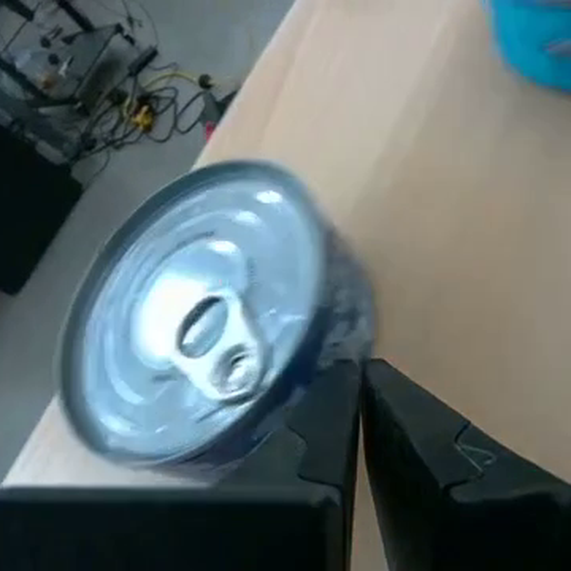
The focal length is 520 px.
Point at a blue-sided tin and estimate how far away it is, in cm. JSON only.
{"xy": [221, 308], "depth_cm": 12.5}
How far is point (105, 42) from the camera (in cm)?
289.8
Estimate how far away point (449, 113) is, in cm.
15.6
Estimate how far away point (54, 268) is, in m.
2.13
